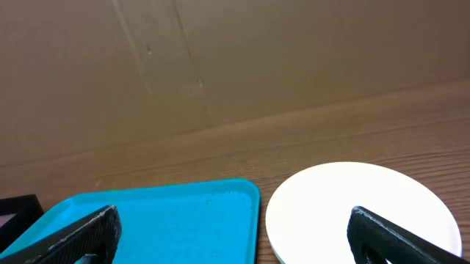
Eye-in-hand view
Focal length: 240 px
To center the light blue plate located at (189,222) on the gripper's axis, what sideways and vertical motion is required? (Unit: cm) Roughly is fine. Don't use digits.
Answer: six centimetres left and twenty centimetres down
whats the distance gripper tips -> the white plate located at (313,200)
(Unit: cm) Roughly is fine. Don't use digits.
Answer: twenty-six centimetres
If we only count the gripper's forward direction, how far is the light blue plate located at (189,222) from the fingertips? (Unit: cm) Roughly is fine. Don't use digits.
Answer: nineteen centimetres
